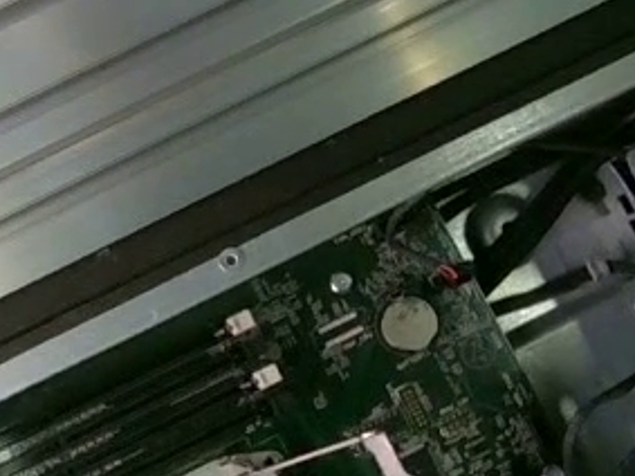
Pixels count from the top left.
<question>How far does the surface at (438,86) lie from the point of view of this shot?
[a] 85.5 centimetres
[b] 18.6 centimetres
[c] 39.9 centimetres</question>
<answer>[b] 18.6 centimetres</answer>
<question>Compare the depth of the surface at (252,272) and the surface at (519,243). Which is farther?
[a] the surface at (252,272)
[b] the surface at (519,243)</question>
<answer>[b] the surface at (519,243)</answer>
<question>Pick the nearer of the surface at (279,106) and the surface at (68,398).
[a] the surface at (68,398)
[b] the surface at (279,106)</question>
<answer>[a] the surface at (68,398)</answer>
